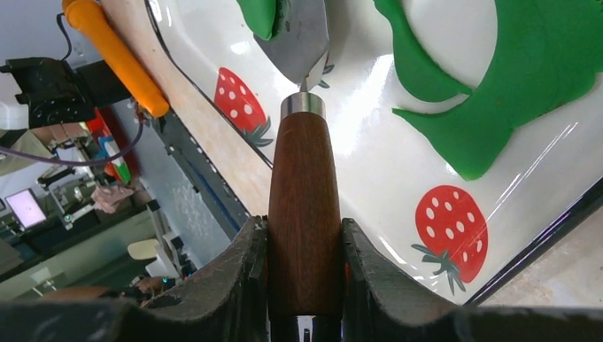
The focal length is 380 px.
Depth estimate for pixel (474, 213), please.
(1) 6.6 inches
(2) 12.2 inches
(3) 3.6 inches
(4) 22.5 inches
1
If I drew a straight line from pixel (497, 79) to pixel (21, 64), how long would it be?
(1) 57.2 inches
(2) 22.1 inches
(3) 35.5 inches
2
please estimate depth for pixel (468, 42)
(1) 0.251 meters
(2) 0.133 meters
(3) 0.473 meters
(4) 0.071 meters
2
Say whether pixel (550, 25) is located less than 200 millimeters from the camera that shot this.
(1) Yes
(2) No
1
